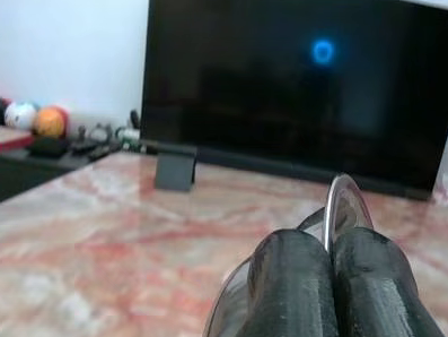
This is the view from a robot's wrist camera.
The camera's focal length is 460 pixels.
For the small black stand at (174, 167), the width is 0.07 m.
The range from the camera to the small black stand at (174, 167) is 0.82 m.
